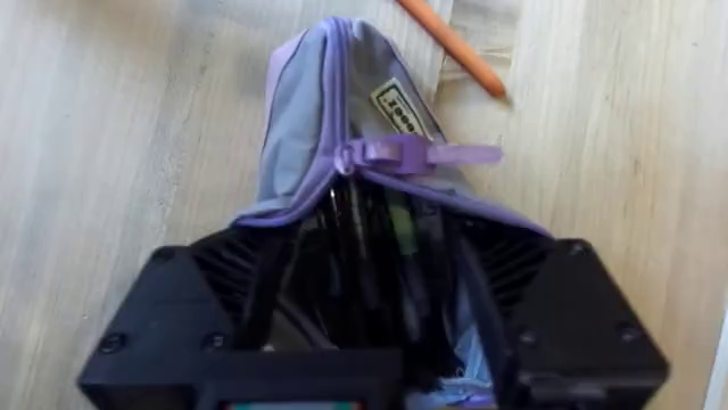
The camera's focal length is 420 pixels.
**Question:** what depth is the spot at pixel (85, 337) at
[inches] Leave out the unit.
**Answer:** 8.9

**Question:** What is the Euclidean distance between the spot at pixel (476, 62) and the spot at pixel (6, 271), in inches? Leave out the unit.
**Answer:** 11.5

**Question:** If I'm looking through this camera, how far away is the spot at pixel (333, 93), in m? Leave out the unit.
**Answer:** 0.207

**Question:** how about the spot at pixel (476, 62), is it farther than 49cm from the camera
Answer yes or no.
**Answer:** No

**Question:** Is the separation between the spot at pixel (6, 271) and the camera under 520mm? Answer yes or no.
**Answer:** Yes

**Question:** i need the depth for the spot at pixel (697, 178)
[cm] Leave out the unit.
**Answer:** 28.8

